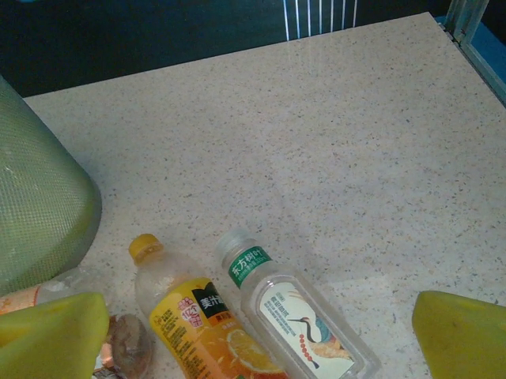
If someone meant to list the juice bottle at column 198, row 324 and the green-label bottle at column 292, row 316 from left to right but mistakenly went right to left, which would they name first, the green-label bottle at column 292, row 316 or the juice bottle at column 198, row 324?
the green-label bottle
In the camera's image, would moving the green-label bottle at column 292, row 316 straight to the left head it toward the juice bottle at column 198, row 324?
yes
